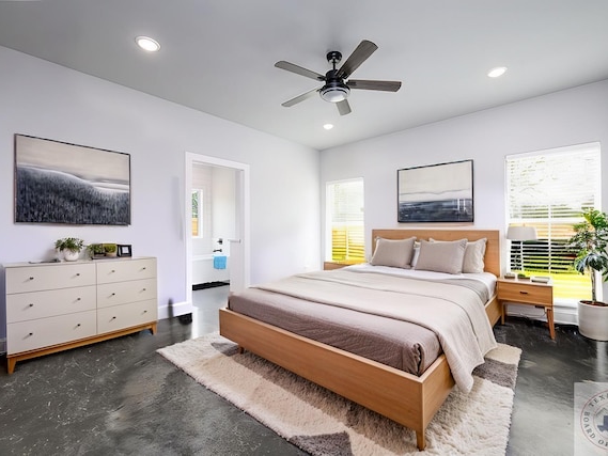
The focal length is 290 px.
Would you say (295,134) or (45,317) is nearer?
(45,317)

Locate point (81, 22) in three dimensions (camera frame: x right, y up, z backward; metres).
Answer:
(-1.77, 1.64, -2.35)

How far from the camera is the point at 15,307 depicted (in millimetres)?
2438

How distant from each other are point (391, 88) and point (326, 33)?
2.32 ft

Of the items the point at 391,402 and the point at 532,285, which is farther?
the point at 532,285

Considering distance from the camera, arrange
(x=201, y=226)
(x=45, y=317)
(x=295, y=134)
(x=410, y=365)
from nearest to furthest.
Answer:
1. (x=410, y=365)
2. (x=45, y=317)
3. (x=295, y=134)
4. (x=201, y=226)

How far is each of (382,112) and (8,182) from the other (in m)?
4.18

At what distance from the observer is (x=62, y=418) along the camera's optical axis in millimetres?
1856

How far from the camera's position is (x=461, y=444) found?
4.89 ft

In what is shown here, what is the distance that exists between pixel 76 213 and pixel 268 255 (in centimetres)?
266

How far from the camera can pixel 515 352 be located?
2.57 m

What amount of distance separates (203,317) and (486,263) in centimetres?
381

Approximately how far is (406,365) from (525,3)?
2.65 meters

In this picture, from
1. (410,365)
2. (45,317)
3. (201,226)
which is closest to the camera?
(410,365)

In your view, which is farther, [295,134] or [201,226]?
[201,226]

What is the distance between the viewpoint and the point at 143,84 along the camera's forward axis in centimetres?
336

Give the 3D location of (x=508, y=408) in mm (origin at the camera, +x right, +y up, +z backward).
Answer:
(1304, -1151, -1779)

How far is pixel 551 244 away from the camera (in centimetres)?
343

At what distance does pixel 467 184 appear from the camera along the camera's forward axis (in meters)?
3.98

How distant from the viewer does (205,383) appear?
7.20 ft

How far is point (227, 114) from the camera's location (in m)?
4.16

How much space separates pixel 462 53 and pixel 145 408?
3.83 meters

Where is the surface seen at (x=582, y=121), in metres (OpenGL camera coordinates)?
(3.18, 1.22, -3.15)
